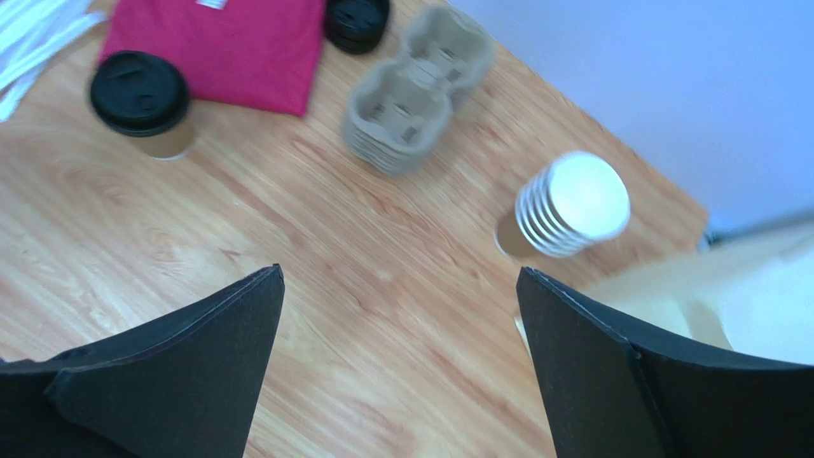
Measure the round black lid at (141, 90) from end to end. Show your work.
Actual size: about 8.2 cm
Edges: (122, 132), (158, 57)
Size in the image = sqrt((158 - 122)^2 + (132 - 57)^2) = 83 px
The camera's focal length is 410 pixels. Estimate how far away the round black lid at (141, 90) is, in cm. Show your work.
Distance from the camera = focal length * actual size / size in the image = 410 * 8.2 / 83 = 40.5 cm
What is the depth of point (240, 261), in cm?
46.1
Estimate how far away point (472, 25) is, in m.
0.503
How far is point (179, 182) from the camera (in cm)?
47.0
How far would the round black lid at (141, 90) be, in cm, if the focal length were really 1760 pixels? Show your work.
Distance from the camera = focal length * actual size / size in the image = 1760 * 8.2 / 83 = 173.9 cm
